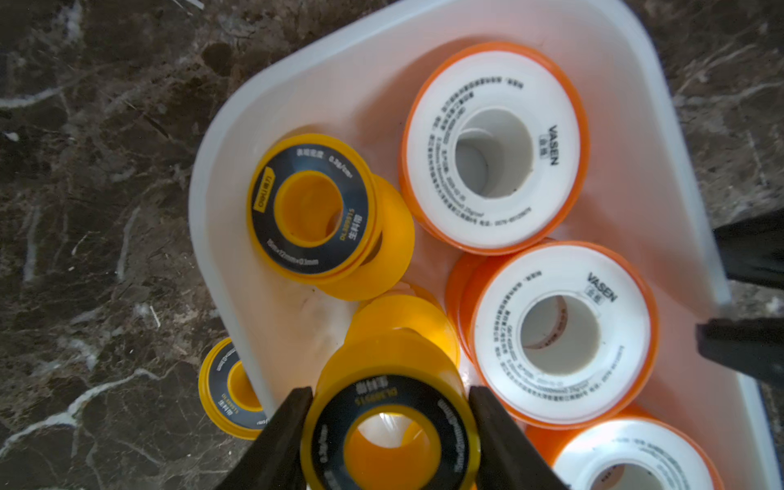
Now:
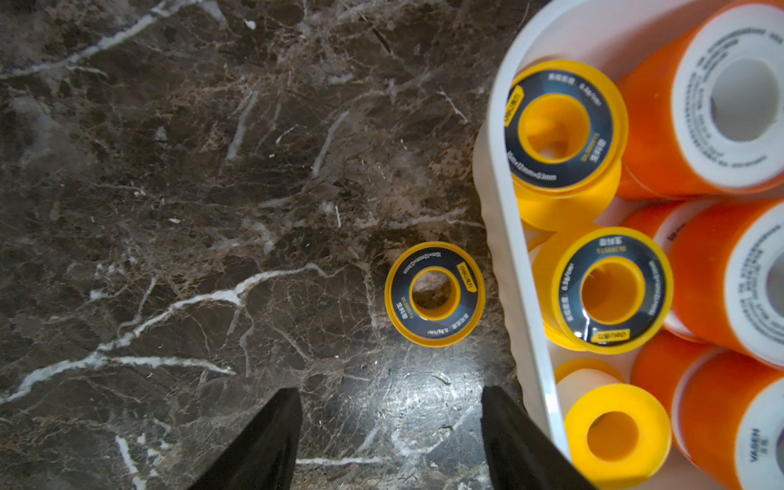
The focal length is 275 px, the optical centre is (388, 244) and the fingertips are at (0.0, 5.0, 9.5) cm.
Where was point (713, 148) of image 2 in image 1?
[470, 210]
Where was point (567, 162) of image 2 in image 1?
[326, 243]
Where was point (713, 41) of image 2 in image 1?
[446, 99]
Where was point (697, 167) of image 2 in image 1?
[452, 233]
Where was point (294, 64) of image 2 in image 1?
[70, 169]
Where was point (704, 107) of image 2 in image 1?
[452, 168]
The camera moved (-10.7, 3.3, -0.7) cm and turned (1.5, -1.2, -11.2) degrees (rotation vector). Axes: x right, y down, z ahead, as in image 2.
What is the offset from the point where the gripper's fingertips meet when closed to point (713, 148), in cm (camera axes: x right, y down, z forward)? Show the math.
Same point in image 1: (470, 210)
Lens distortion: small
Corrected for the turn = (470, 210) rotated by (-1.5, 1.2, 11.2) degrees = (480, 234)
Disparity in x = 480 - 713 = -233 px
Pixels from centre = 480 - 388 = 92 px
Depth = (focal length * move right - pixels from centre * move ahead) / disparity = (275 * (-10.7) - 92 * (-0.7)) / (-233) = (-2942.5 - (-64.4)) / (-233) = -2878.1 / (-233) = 12.4 cm
Right of the camera ~ 14.7 cm
Down from the camera ~ -4.1 cm
Offset = (right, down, depth) - fingertips = (14.7, -4.1, 12.4) - (0.0, 5.0, 9.5) = (14.7, -9.1, 2.9) cm
Between the fingers? no
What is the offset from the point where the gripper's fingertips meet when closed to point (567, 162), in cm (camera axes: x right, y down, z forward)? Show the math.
Same point in image 1: (326, 243)
Lens distortion: small
Corrected for the turn = (326, 243) rotated by (-1.5, 1.2, 11.2) degrees = (333, 239)
Disparity in x = 333 - 567 = -234 px
Pixels from centre = 333 - 388 = -55 px
Depth = (focal length * move right - pixels from centre * move ahead) / disparity = (275 * (-10.7) - (-55) * (-0.7)) / (-234) = (-2942.5 - 38.5) / (-234) = -2981 / (-234) = 12.7 cm
Right of the camera ~ 8.3 cm
Down from the camera ~ -3.6 cm
Offset = (right, down, depth) - fingertips = (8.3, -3.6, 12.7) - (0.0, 5.0, 9.5) = (8.3, -8.6, 3.2) cm
Between the fingers? no
